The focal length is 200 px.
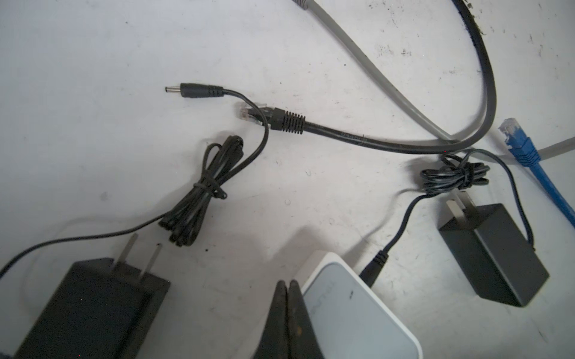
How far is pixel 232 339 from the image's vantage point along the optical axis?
0.11 meters

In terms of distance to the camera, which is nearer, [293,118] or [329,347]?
[329,347]

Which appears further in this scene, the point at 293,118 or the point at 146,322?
the point at 293,118

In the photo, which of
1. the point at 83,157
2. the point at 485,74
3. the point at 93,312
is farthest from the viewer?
the point at 485,74

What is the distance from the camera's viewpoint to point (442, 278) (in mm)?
138

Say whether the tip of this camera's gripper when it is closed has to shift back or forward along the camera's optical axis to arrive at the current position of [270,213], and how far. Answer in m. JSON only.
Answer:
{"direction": "forward", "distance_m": 0.030}

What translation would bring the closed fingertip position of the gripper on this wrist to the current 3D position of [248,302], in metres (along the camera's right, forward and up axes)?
(-0.020, 0.018, -0.015)

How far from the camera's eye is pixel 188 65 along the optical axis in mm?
136

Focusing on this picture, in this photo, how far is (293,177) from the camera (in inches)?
5.21

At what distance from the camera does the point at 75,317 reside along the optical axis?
7.8 cm

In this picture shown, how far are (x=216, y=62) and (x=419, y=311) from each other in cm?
20.6

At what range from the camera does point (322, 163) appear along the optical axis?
13.8cm

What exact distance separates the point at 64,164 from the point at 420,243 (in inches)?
8.71

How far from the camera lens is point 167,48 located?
13.6 centimetres

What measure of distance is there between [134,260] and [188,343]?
0.160 feet

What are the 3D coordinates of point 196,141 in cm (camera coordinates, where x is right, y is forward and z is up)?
(-5.6, 12.6, 1.9)

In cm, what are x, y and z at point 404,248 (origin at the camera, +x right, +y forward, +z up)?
(8.0, 13.7, -4.7)

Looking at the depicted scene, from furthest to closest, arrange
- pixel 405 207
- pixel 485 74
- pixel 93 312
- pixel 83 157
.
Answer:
1. pixel 485 74
2. pixel 405 207
3. pixel 83 157
4. pixel 93 312

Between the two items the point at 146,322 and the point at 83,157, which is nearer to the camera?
the point at 146,322

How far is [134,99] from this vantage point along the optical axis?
0.12 meters

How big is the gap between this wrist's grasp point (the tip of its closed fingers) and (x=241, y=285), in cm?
3.1

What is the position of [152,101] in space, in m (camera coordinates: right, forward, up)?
(-0.083, 0.126, 0.043)

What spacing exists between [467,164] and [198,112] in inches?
7.67

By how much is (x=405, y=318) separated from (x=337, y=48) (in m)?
0.19

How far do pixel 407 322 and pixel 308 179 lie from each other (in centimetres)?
10.4

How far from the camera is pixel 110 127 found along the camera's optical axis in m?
0.12

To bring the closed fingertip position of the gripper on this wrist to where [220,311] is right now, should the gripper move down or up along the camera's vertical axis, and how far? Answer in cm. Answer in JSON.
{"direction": "down", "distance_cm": 1.8}
